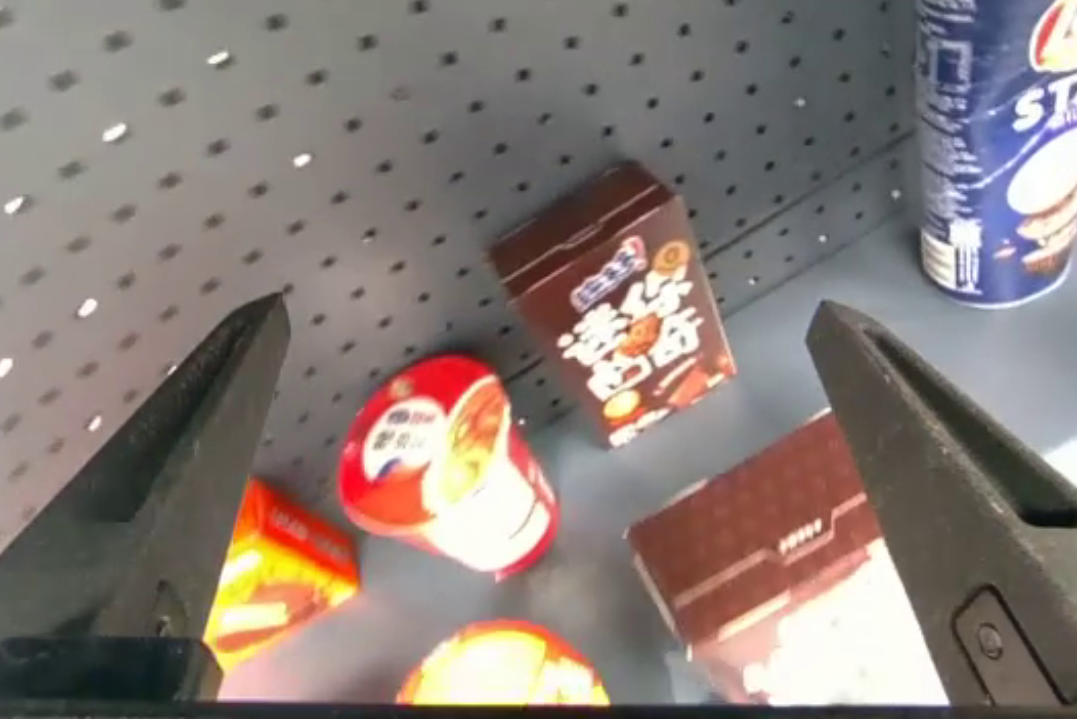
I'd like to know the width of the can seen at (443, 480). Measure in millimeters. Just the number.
119
